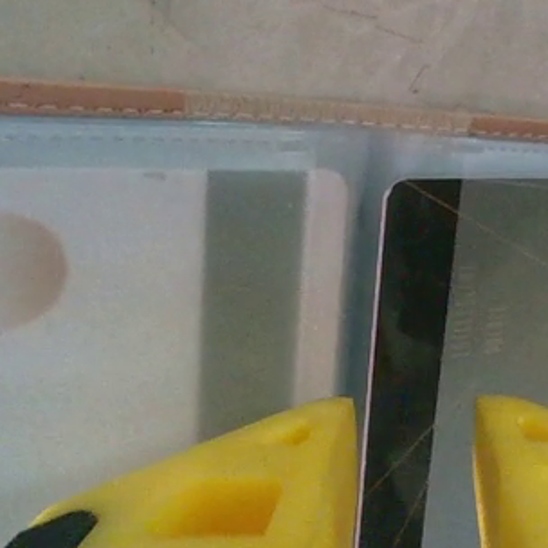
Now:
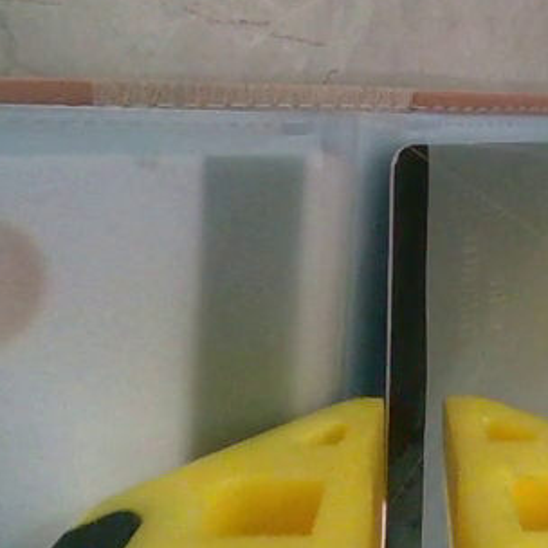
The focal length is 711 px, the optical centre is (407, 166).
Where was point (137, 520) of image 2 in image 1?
on the gripper
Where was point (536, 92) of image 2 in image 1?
out of view
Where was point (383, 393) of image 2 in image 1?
moved
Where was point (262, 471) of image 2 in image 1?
moved
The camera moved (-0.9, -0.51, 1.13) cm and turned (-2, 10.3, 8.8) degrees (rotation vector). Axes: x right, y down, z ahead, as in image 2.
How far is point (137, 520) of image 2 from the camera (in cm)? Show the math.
Same point in image 1: it moves with the camera, so can't triangulate
Depth by eye ≈ 6.2 cm
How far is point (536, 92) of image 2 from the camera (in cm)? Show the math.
Same point in image 1: out of view, so can't triangulate
Depth by eye ≈ 12.0 cm
